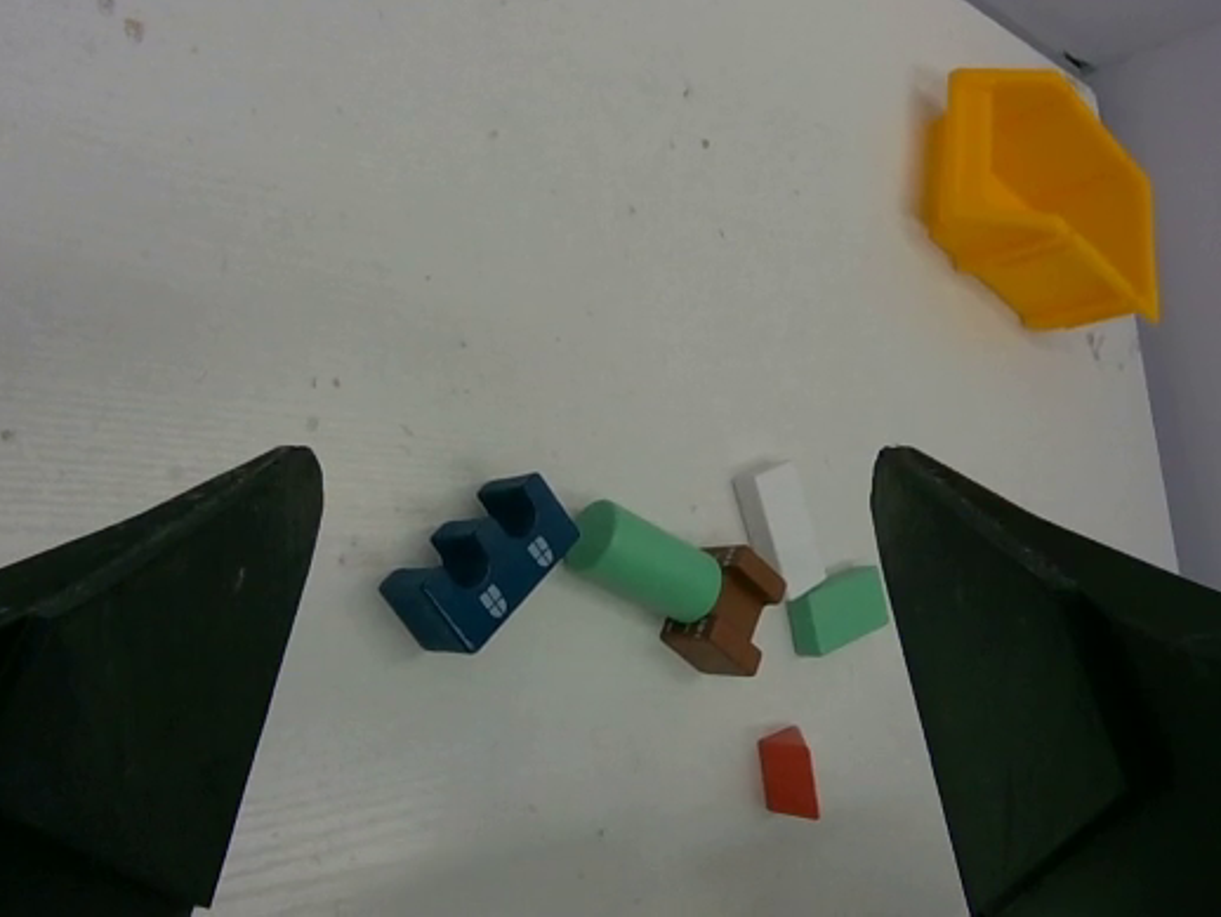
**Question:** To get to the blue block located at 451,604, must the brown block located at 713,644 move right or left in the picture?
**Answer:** left

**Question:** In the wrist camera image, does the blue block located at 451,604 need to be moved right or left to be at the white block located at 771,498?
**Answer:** right

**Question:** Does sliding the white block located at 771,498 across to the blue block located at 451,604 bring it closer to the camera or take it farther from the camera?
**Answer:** closer

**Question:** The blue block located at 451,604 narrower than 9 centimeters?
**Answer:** Yes.

